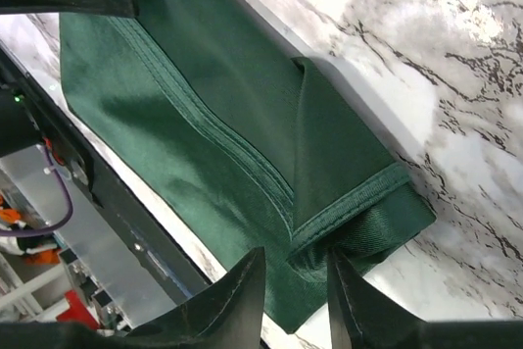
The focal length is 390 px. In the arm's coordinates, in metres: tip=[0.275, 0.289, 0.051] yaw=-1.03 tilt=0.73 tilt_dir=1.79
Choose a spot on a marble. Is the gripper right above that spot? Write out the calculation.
Marble: pixel (486, 71)
Going straight down, the gripper lands at: (295, 256)
Gap right in the image ~ 0.043 m
Gap up in the image ~ 0.071 m
Image right, in the arm's axes = (cos(yaw), sin(yaw)) = (cos(-1.03), sin(-1.03)) = (0.515, -0.857)
Image up, in the arm's axes = (-sin(yaw), cos(yaw)) = (0.857, 0.515)
Move = gap right * image right + gap up * image up = 0.043 * (0.515, -0.857) + 0.071 * (0.857, 0.515) = (0.083, 0.000) m
Target = tip + move = (0.275, 0.289) + (0.083, 0.000) = (0.358, 0.289) m
Length of the move = sqrt(0.083**2 + 0.000**2) = 0.083 m
Lined up (within 0.02 m)? 0.083 >= 0.02, so no
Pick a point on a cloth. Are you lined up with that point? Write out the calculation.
Cloth: pixel (235, 129)
Going straight down, the gripper lands at: (295, 256)
Gap right in the image ~ -0.059 m
Gap up in the image ~ 0.025 m
Image right, in the arm's axes = (cos(yaw), sin(yaw)) = (cos(-1.03), sin(-1.03)) = (0.515, -0.857)
Image up, in the arm's axes = (-sin(yaw), cos(yaw)) = (0.857, 0.515)
Move = gap right * image right + gap up * image up = -0.059 * (0.515, -0.857) + 0.025 * (0.857, 0.515) = (-0.009, 0.063) m
Target = tip + move = (0.275, 0.289) + (-0.009, 0.063) = (0.266, 0.352) m
Length of the move = sqrt((-0.009)**2 + 0.063**2) = 0.064 m
Lined up (within 0.02 m)? 0.064 >= 0.02, so no
